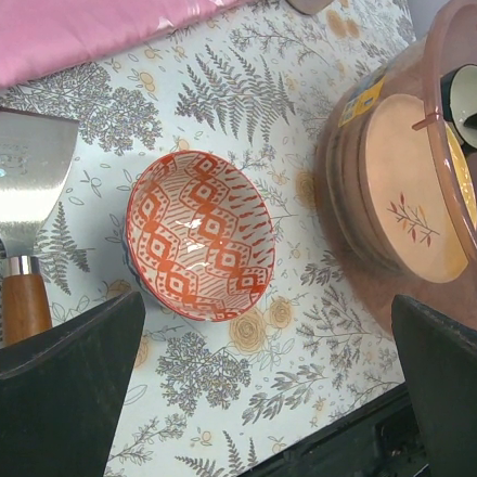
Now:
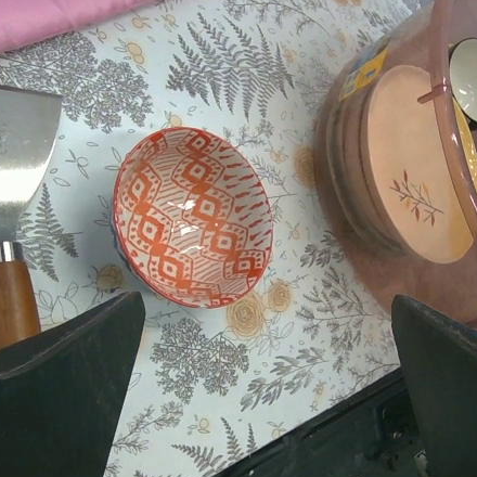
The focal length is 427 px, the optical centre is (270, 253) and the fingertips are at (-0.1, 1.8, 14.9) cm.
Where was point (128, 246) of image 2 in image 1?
[138, 261]
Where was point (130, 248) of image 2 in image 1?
[140, 264]
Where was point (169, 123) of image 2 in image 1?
[177, 146]
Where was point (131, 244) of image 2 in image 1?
[140, 260]
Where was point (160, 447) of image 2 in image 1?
[164, 458]
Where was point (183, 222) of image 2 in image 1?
[190, 240]
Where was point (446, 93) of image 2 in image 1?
[438, 121]
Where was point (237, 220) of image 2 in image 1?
[241, 239]
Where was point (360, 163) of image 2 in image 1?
[358, 185]
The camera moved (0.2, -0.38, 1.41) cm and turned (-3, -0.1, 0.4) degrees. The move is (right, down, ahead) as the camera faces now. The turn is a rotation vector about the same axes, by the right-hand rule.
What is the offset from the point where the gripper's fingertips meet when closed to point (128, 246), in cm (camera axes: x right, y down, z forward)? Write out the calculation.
Same point in image 1: (138, 261)
Lens distortion: small, but there's too little parallax to triangulate reliably
Depth ~ 27.5 cm
Right of the camera = (x - centre x) * depth / focal length = (128 - 270) * 27.5 / 427 = -9.1 cm
Down from the camera = (y - centre y) * depth / focal length = (246 - 253) * 27.5 / 427 = -0.5 cm
From the fingertips = (right, down, depth) - fingertips = (-9.1, -0.5, 27.5) - (-0.1, 1.8, 14.9) = (-9.0, -2.3, 12.6) cm
Is that point where the fingertips would close? no
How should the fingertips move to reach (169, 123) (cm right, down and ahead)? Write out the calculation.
Same point in image 1: (177, 146)
Lens distortion: small
With the camera's turn undone = (177, 146) rotated by (3, 0.1, -0.4) degrees = (176, 123)
Disparity in x = 176 - 169 = 7 px, too small to triangulate
Depth ~ 33.2 cm
Right of the camera = (x - centre x) * depth / focal length = (169 - 270) * 33.2 / 427 = -7.9 cm
Down from the camera = (y - centre y) * depth / focal length = (123 - 253) * 33.2 / 427 = -10.1 cm
From the fingertips = (right, down, depth) - fingertips = (-7.9, -10.1, 33.2) - (-0.1, 1.8, 14.9) = (-7.8, -11.9, 18.3) cm
Is that point where the fingertips would close? no
